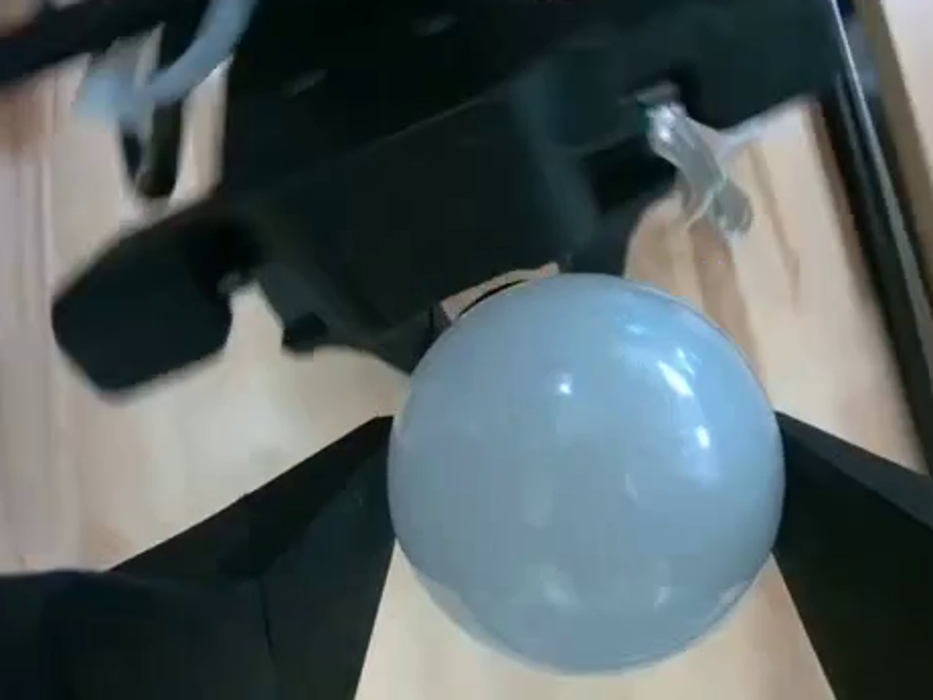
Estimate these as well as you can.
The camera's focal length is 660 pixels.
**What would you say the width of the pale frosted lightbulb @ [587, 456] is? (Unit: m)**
0.056 m

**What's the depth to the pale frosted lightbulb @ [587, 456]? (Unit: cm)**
8.6 cm

